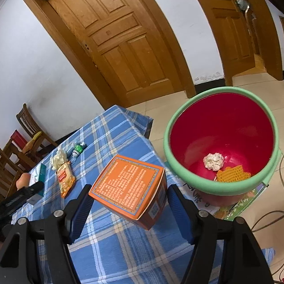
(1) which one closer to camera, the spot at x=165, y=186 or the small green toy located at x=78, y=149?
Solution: The spot at x=165, y=186.
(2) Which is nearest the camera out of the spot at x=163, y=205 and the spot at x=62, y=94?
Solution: The spot at x=163, y=205.
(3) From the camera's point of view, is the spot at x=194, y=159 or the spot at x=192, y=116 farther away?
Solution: The spot at x=194, y=159.
